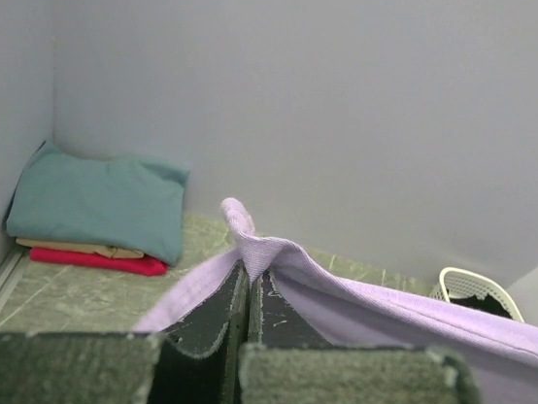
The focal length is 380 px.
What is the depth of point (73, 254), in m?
0.684
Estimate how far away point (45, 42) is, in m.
0.615
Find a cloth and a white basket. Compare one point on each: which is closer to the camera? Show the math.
Cloth: at (149, 266), depth ≈ 72.8 cm
White basket: at (463, 285), depth ≈ 100.9 cm
Compare the depths: 72.8 < 100.9
Closer: cloth
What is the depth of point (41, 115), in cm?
68.4
